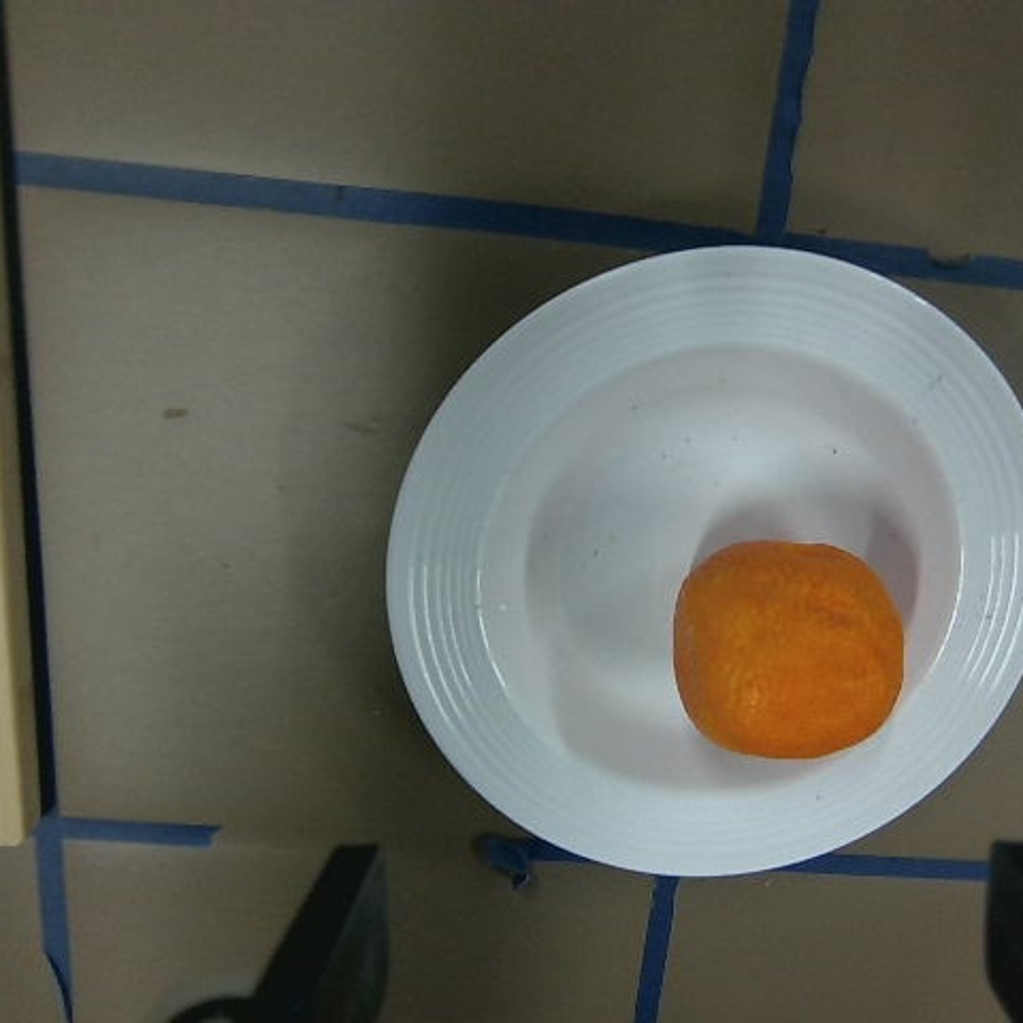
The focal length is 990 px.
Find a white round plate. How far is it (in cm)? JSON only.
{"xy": [706, 399], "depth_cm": 34.7}
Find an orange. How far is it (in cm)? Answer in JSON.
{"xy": [787, 627], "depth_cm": 32.9}
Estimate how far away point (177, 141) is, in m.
0.336
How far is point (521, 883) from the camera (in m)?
0.422
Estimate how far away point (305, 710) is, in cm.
39.3
